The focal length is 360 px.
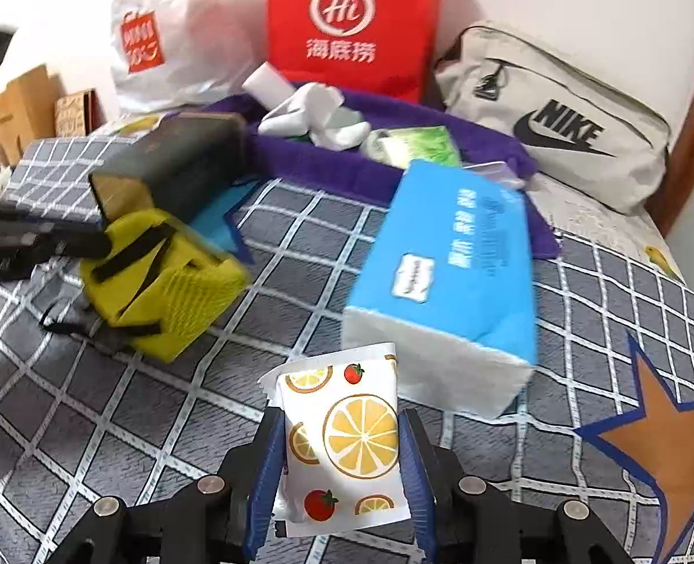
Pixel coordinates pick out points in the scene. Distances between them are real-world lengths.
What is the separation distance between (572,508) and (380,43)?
50.2 centimetres

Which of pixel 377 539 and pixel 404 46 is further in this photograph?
pixel 404 46

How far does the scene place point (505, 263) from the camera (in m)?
0.167

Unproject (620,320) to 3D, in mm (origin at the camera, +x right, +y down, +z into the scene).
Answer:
(228, 24, 230)

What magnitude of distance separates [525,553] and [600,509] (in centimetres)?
12.2

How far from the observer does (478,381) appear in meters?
0.148

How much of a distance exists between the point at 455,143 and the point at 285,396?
0.395m

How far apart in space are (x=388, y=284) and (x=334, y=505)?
3.62 inches

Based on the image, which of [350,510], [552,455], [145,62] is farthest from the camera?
[145,62]

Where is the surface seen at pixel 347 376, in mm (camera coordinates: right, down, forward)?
(0, 32, 117)

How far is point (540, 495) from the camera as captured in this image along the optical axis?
0.128 metres

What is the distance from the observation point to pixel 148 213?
0.662 ft

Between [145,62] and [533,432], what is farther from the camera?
[145,62]

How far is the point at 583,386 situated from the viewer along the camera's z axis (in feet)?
0.605

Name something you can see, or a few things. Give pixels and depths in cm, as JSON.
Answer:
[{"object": "small white tissue pack", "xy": [352, 437], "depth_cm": 10.7}, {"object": "pouch", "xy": [162, 276], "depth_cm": 15.1}]

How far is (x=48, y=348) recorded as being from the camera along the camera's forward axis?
0.556 ft

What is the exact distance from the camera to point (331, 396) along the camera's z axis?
0.373 ft

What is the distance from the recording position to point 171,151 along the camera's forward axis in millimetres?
229
